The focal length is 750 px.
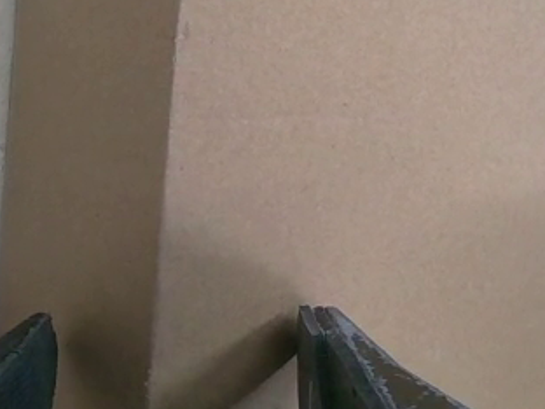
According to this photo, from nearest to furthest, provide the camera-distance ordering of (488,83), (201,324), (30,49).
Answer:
(201,324), (30,49), (488,83)

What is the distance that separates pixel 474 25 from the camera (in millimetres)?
177

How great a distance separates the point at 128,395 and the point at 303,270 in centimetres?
4.2

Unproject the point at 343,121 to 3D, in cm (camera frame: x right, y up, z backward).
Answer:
(1.4, 1.7, -15.2)

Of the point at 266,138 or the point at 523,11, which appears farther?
the point at 523,11

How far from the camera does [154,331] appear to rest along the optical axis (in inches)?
5.04

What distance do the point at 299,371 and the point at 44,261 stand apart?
57mm

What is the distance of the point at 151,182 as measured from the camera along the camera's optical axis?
12.8 cm

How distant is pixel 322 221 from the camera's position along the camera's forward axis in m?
0.15

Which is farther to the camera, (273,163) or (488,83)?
(488,83)

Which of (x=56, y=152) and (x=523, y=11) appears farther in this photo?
(x=523, y=11)

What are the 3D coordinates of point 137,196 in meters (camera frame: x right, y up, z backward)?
(-0.024, 0.001, -0.130)

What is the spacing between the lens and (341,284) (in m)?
0.16

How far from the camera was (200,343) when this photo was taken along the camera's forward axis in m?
0.14

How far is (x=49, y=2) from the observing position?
0.505ft

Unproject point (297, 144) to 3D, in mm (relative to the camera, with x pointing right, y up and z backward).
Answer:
(5, 12, -145)

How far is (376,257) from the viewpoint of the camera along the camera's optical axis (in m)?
0.16

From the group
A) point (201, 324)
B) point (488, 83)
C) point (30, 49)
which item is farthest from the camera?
point (488, 83)

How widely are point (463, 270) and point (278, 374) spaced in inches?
2.39

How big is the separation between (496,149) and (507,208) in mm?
16

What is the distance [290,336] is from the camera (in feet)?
0.49

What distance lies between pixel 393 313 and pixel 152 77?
0.08 m

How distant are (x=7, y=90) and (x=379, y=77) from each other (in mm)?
84
